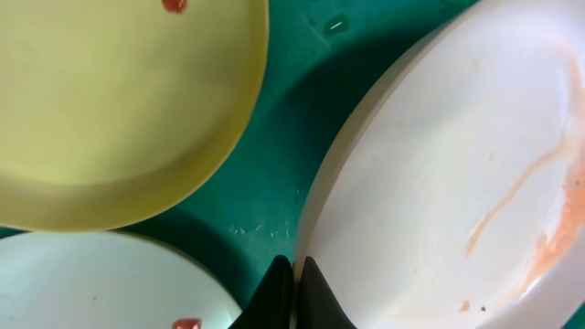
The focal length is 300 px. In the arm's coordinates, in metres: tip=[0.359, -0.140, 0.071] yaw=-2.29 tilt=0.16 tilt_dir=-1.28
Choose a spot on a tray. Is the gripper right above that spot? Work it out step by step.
Tray: pixel (273, 183)
Where the gripper would land: (280, 184)
Error right in the picture ~ -0.004 m
Error up in the picture ~ 0.000 m
Picture right, in the arm's axes = (cos(yaw), sin(yaw)) = (cos(-2.29), sin(-2.29)) = (-0.659, -0.752)
Picture up, in the arm's axes = (-sin(yaw), cos(yaw)) = (0.752, -0.659)
Move = error right * picture right + error up * picture up = -0.004 * (-0.659, -0.752) + 0.000 * (0.752, -0.659) = (0.003, 0.003) m
Goal = tip + move = (0.359, -0.140) + (0.003, 0.003) = (0.362, -0.137) m
Length of the move = sqrt(0.003**2 + 0.003**2) = 0.004 m
Lined up (within 0.02 m)? 0.004 < 0.02, so yes
